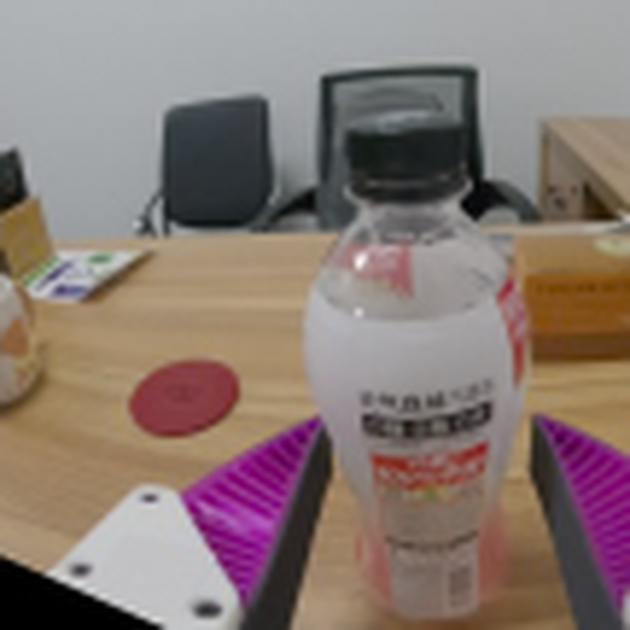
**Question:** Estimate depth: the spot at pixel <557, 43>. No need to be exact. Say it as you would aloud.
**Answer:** One hundred thirty-two centimetres

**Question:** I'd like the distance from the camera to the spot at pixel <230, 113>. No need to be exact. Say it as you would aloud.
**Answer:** One hundred forty-four centimetres

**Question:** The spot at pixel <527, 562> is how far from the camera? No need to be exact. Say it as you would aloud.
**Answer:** Twenty-two centimetres

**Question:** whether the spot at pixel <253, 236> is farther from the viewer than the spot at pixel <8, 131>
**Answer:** No

